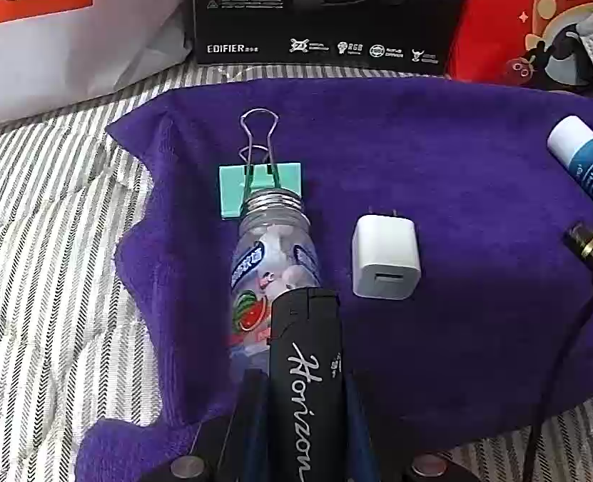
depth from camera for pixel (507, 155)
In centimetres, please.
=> Maybe 28.1 centimetres.
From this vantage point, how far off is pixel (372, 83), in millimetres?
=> Approximately 262 millimetres.
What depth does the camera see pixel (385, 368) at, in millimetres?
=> About 178 millimetres from the camera.
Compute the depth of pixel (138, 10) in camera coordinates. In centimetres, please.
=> Pixel (138, 10) sits about 25.4 centimetres away.
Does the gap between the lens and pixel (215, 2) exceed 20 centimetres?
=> yes
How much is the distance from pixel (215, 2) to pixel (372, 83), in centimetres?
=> About 13.5 centimetres, straight-line.
